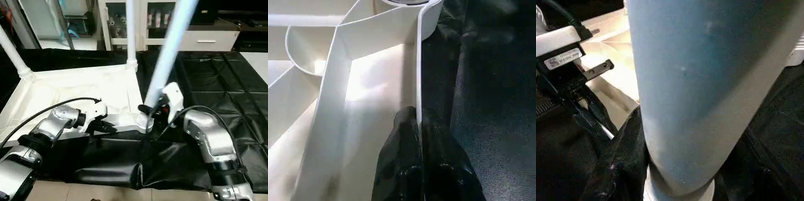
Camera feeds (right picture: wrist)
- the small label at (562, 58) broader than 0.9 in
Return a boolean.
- false
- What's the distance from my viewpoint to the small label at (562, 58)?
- approx. 17 cm
